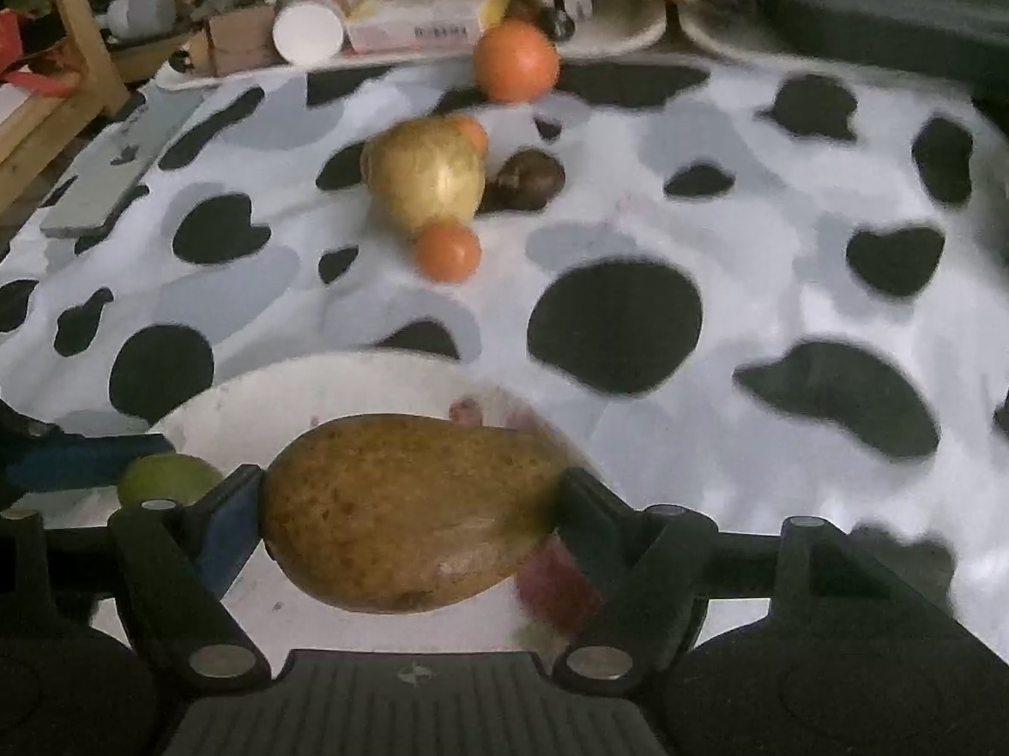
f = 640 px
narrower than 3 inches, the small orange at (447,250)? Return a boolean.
True
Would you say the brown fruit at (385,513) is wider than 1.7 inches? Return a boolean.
True
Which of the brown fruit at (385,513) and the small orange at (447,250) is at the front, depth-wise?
The brown fruit.
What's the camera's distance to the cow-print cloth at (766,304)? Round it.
About 9 inches.
